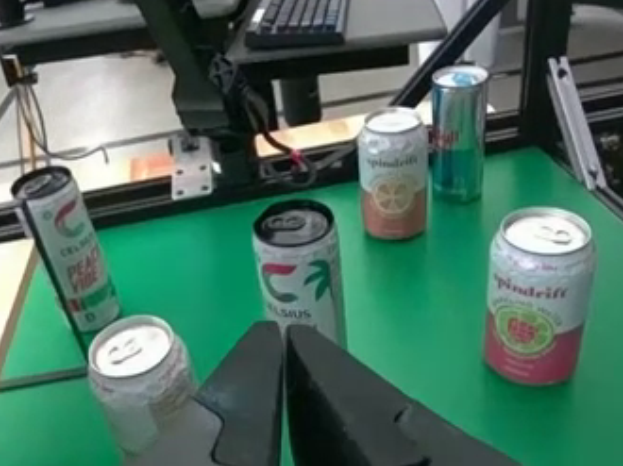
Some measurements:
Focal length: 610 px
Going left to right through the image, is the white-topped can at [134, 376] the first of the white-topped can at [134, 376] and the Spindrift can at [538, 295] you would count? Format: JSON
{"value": "yes"}
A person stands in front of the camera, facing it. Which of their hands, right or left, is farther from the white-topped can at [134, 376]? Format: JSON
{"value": "left"}
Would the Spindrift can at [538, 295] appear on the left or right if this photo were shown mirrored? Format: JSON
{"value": "left"}
